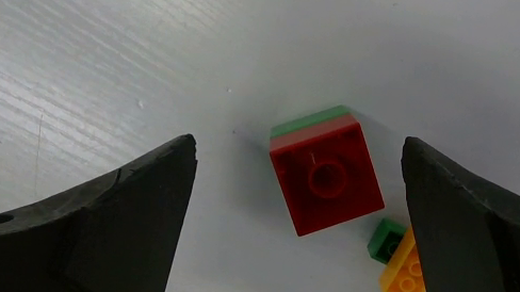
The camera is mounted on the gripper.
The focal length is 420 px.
How much is the width of the small dark green brick?
about 1.1 cm
length the small dark green brick please
about 1.8 cm
